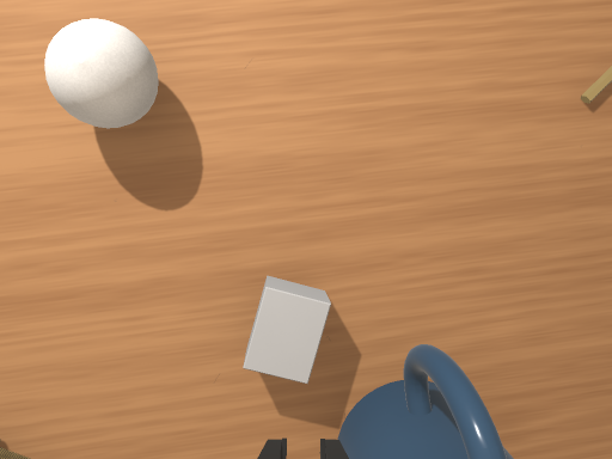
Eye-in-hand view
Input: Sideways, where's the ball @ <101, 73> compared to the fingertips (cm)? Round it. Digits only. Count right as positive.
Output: -7
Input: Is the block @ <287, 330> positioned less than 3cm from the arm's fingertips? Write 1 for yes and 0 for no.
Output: 0
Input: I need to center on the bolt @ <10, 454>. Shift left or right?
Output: left
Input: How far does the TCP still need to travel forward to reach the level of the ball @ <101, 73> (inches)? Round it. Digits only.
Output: 1
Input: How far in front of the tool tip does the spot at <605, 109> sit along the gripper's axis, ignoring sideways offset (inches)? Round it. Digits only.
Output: 3
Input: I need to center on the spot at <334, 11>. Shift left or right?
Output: right
